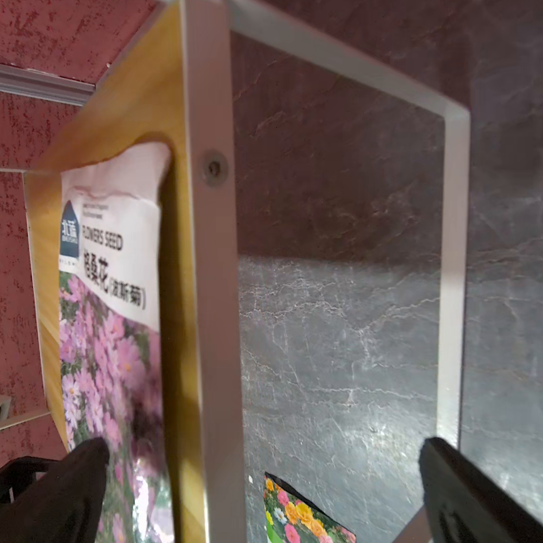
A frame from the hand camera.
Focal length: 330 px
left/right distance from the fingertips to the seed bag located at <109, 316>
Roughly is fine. left 49mm
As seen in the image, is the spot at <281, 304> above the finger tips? yes
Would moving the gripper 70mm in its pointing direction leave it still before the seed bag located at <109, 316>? no
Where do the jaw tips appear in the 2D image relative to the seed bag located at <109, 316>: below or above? below
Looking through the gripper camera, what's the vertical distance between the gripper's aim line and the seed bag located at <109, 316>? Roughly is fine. up 27mm
